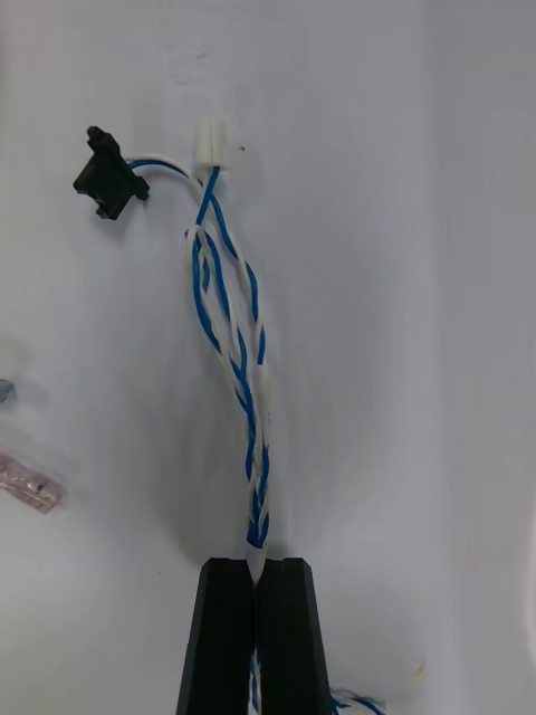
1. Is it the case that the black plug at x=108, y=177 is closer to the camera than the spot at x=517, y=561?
Yes
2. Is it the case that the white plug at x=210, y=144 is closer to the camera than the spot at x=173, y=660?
Yes
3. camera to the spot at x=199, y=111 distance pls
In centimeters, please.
8.1 cm
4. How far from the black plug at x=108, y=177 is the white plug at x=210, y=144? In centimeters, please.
2.0 cm
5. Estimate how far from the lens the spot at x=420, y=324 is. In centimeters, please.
9.6 cm
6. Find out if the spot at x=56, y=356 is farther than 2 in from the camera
Yes
